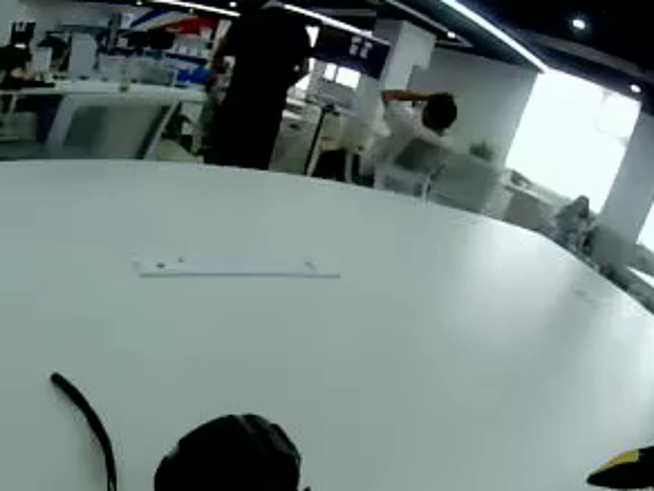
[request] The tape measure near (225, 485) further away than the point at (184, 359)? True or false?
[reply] false
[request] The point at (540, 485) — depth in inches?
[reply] roughly 15 inches
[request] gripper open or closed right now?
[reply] can't tell from this view
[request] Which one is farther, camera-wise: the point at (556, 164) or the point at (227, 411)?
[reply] the point at (556, 164)
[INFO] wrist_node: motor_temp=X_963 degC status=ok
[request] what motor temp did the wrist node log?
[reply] It logged a motor temp of X_963 degC.
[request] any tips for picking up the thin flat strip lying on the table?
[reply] pinch its long edges, gently
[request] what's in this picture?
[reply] A tilted view across a big white table in an office, with a thin pale strip on it, dark objects along the near edge, and people and chairs in the background.
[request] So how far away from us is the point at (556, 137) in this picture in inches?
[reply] roughly 206 inches
